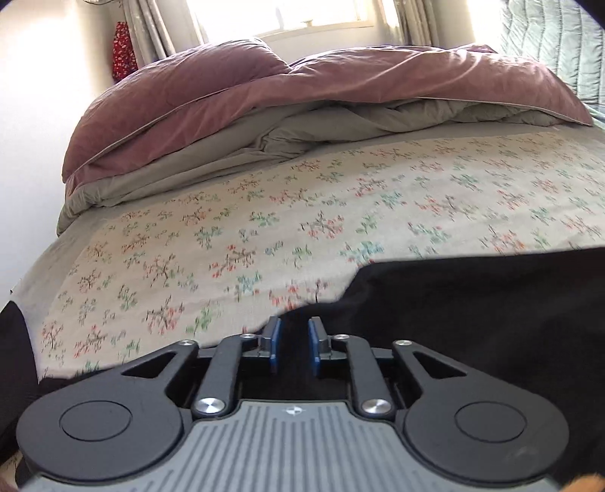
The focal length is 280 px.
Query: I want to know how far the floral sheet @ 264,226 is from the camera.
(A) 34.6 inches
(B) 21.6 inches
(C) 13.5 inches
Result: C
Query: I want to know how far the black pants @ 472,302 is from the camera.
(A) 7.3 inches
(B) 3.5 inches
(C) 15.3 inches
Result: A
Query: I want to know how far the surface at 473,123 is from the camera.
(A) 39.6 inches
(B) 20.0 inches
Result: B
